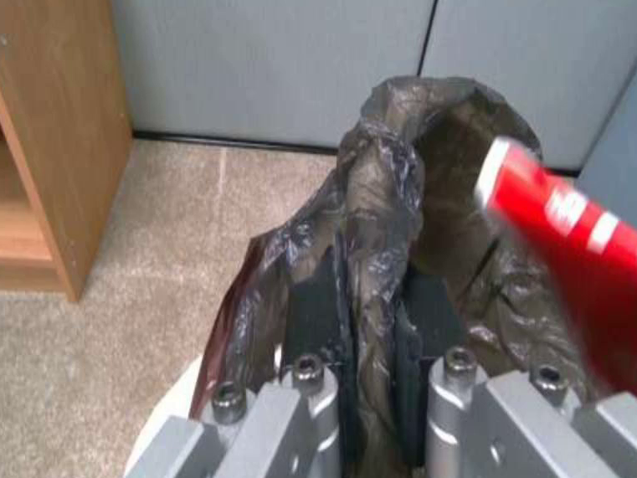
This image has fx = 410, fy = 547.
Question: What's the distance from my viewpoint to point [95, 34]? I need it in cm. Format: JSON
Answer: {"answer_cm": 66.4}

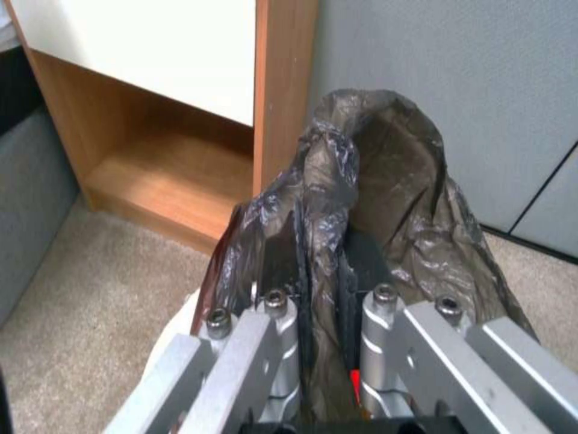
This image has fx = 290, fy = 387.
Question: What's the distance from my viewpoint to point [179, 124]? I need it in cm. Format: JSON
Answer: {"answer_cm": 75.7}

